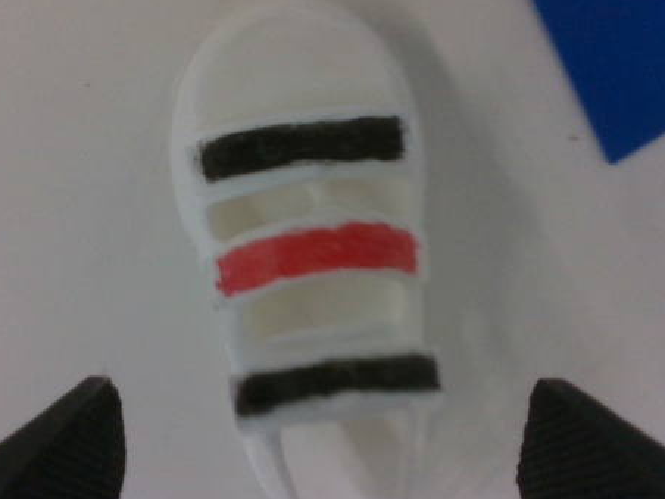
range to the spot at pixel column 302, row 430 - 0.18 m.
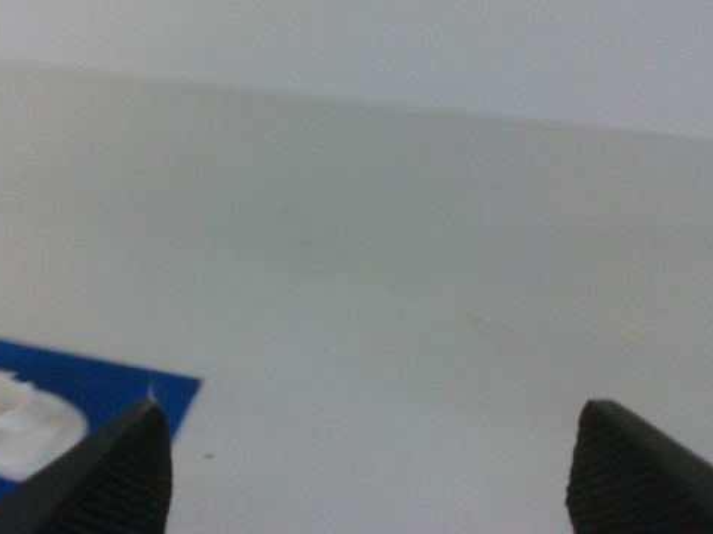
range to the spot at pixel column 238, row 251 - 0.49 m.
